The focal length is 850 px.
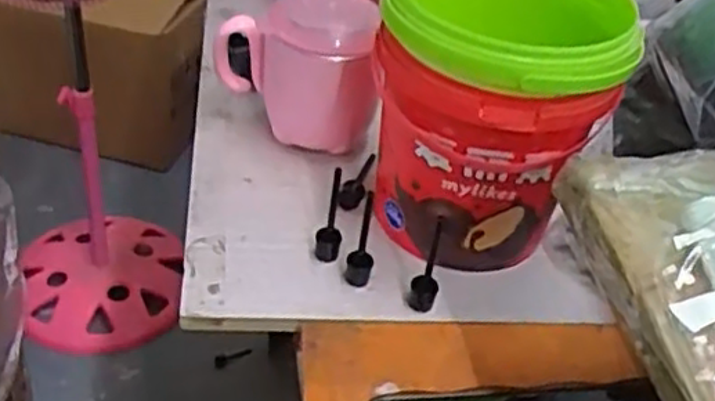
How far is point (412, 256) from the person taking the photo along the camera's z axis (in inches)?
19.28

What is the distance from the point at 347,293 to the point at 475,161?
104 mm

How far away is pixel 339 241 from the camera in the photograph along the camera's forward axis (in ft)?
1.606

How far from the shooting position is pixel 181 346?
4.296 ft

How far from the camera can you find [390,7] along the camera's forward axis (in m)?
0.428

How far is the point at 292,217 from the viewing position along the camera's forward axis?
0.510 m

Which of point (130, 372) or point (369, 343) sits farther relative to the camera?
point (130, 372)

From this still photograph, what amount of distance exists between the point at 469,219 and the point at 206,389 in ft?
2.990

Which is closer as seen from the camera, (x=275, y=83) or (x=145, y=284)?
(x=275, y=83)

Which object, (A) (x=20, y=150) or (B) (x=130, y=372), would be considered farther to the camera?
(A) (x=20, y=150)

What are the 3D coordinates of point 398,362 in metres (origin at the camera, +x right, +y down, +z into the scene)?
(0.021, 0.083, 0.434)

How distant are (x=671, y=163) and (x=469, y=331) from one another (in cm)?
14.6

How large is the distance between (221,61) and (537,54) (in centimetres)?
25.7

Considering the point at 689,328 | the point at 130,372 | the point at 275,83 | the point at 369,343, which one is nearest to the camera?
the point at 689,328

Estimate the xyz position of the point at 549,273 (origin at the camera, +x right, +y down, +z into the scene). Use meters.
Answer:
(0.114, 0.043, 0.509)

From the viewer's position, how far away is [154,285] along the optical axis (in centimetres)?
135.7

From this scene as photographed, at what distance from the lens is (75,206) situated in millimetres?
1538

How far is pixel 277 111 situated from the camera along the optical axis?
55.8 centimetres

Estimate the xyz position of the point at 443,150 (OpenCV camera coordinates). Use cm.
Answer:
(4.5, -2.6, 44.5)

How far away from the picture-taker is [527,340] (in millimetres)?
456

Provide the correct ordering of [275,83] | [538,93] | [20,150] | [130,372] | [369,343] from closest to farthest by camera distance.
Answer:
[538,93] → [369,343] → [275,83] → [130,372] → [20,150]

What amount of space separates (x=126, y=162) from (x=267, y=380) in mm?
620

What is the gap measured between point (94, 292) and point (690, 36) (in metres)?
1.133
